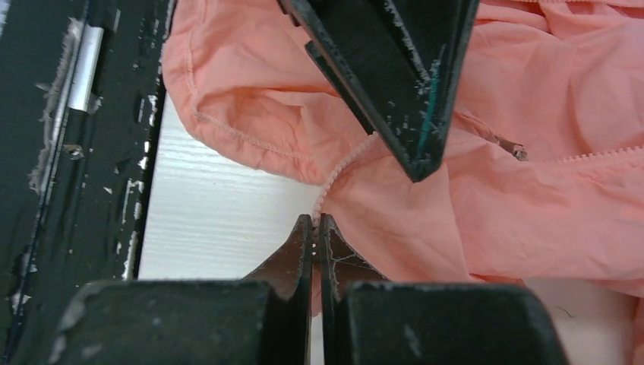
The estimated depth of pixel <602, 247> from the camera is 174 millimetres.
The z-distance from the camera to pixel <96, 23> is 250 millimetres.
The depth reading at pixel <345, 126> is 232 millimetres.
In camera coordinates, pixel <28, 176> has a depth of 218 millimetres.
